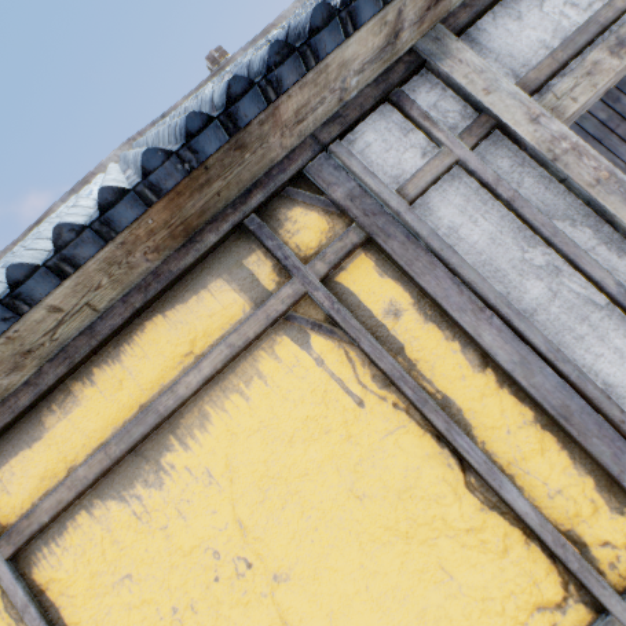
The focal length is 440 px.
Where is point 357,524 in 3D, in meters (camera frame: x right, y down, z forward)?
(0.17, 0.86, 1.77)

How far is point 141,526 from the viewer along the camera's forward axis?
181 cm

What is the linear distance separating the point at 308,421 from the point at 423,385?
51cm

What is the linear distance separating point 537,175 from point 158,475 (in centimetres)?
214

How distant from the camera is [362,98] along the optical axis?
212 centimetres

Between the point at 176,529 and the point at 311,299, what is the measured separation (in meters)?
1.13

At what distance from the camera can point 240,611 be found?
1.73m

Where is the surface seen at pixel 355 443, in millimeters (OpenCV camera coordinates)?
(174, 549, 1839)

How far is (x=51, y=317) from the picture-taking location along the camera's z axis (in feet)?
5.23

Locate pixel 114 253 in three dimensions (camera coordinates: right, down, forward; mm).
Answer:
(-725, -214, 1584)

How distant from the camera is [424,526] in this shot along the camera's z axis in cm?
176

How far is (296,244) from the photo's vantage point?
6.67 feet

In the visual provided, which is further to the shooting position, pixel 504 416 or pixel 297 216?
pixel 297 216

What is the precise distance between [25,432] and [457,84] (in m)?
2.53

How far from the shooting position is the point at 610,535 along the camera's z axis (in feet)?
5.65

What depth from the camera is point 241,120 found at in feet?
5.04

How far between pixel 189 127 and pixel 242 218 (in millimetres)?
606

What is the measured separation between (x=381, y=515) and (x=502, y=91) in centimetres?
194

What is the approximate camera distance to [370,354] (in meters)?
1.88

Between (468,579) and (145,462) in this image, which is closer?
(468,579)
